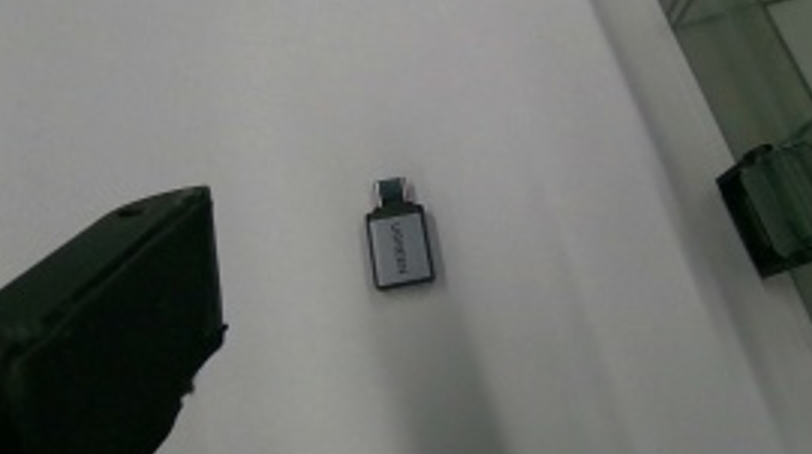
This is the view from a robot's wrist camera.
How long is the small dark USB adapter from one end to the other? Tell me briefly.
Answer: The overall length of the small dark USB adapter works out to 25mm.
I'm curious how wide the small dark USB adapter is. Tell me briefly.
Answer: In reality, the small dark USB adapter is 14mm wide.
